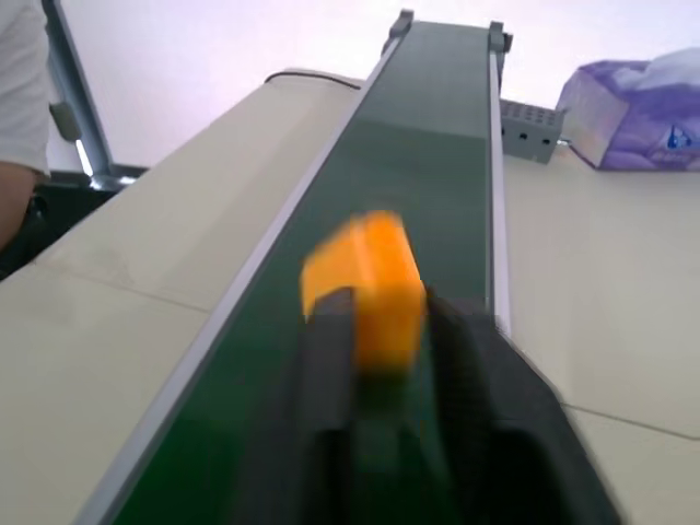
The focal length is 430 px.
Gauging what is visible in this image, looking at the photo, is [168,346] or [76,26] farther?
[76,26]

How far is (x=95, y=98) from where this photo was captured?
0.992 m

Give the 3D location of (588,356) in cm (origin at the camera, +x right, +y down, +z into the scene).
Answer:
(12.5, 4.9, 22.6)

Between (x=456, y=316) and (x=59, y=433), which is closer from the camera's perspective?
(x=456, y=316)

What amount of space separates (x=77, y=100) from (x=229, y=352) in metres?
1.063

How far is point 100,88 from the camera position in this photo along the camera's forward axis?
975mm

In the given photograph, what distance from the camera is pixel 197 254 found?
0.274 meters

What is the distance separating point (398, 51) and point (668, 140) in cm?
24.6

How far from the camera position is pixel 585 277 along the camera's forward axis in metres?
0.275

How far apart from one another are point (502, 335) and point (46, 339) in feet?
0.751

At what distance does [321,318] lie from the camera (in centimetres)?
8.1

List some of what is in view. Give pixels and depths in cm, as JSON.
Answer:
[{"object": "block", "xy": [365, 279], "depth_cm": 10.3}]

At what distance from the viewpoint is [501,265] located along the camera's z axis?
0.164 meters

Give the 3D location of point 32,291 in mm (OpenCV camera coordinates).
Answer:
(-179, 16, 241)

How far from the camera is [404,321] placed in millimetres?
103

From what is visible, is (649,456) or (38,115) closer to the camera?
(649,456)

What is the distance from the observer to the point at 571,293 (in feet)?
0.862

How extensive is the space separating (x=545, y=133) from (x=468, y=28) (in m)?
0.184
